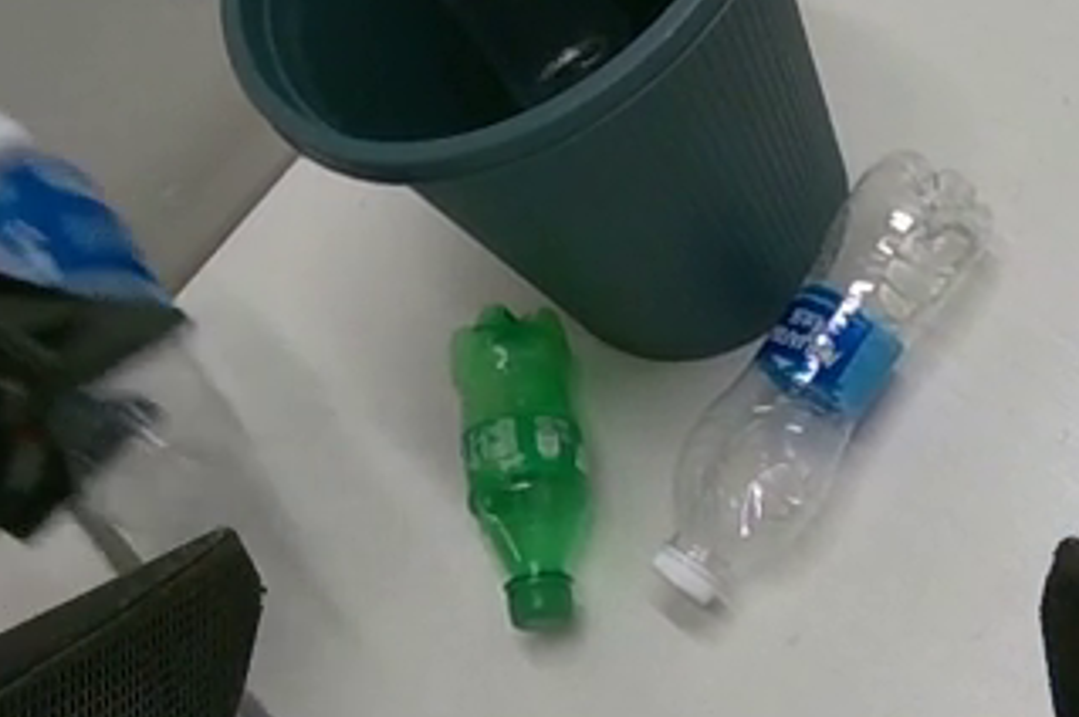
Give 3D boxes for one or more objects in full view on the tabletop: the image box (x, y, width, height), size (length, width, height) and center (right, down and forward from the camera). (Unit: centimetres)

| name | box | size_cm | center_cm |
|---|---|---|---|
| green plastic bottle | [453, 308, 136, 321] | [15.6, 5.5, 5.9] | [0.0, 5.5, 65.3] |

